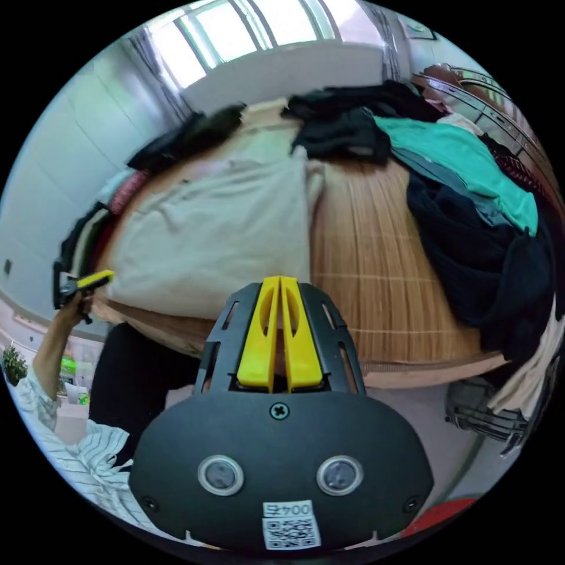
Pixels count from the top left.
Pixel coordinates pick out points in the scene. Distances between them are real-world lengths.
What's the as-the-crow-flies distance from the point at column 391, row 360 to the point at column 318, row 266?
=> 16.1cm
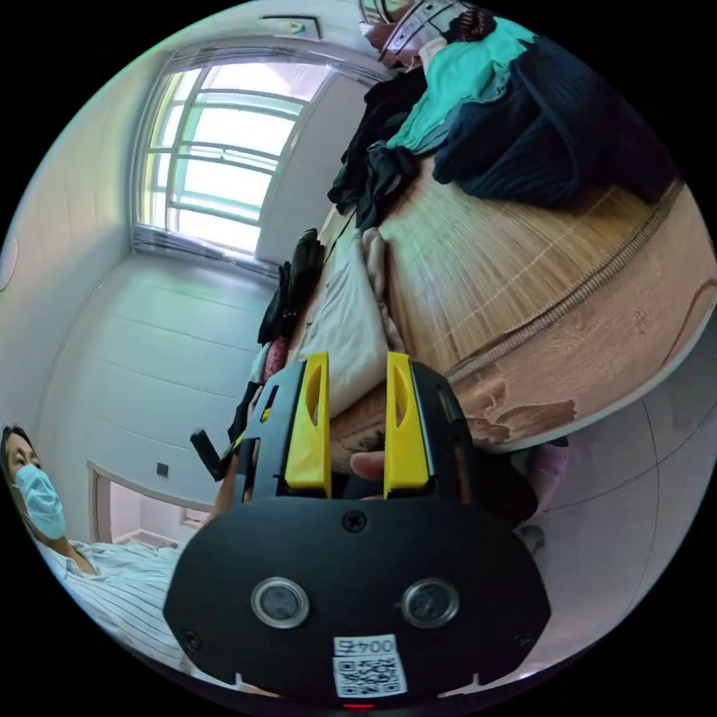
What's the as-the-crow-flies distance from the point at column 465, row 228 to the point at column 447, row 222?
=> 4.4cm
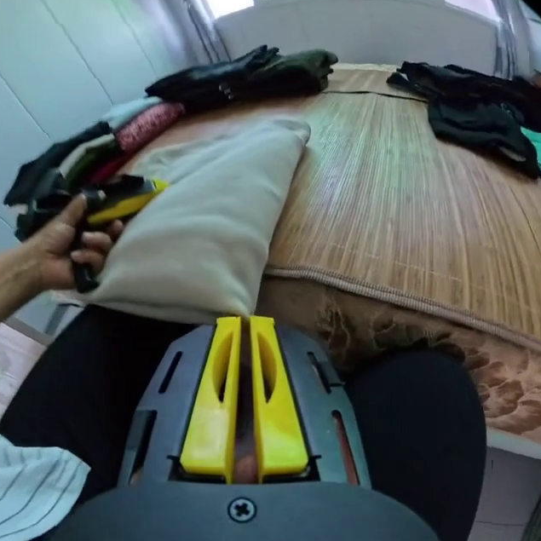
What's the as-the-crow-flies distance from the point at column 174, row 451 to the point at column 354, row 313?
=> 21.6cm
